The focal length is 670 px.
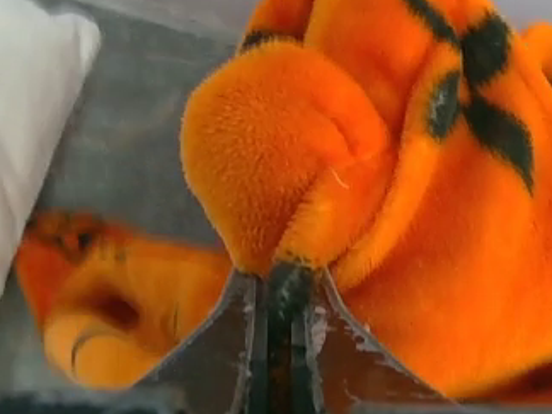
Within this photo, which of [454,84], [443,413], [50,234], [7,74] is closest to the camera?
[443,413]

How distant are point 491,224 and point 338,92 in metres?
0.047

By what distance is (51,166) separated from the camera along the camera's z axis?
1.605 feet

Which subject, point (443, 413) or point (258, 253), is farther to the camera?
point (258, 253)

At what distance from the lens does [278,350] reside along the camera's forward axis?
93mm

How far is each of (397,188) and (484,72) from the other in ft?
0.140

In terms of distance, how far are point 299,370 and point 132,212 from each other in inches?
17.12

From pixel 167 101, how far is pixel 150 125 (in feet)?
0.086

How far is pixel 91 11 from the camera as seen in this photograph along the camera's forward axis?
530mm

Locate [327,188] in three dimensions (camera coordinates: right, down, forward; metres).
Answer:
(0.011, -0.004, 0.138)

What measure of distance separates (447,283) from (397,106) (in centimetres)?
4.2

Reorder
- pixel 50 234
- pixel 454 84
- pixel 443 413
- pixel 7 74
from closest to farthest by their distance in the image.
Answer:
pixel 443 413, pixel 454 84, pixel 7 74, pixel 50 234

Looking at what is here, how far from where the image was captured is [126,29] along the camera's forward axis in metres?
0.538

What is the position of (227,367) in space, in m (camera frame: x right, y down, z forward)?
(-0.006, 0.021, 0.087)

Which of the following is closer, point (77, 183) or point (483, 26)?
point (483, 26)

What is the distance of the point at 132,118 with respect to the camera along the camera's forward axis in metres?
0.522

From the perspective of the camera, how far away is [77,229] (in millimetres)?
472

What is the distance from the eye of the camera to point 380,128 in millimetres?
149

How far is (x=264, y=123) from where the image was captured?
13.9 centimetres

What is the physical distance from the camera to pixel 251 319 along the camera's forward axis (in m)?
0.105

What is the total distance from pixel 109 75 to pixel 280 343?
0.464 metres

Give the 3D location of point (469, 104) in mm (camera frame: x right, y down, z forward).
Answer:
(48, -25, 162)

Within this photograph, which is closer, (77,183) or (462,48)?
(462,48)
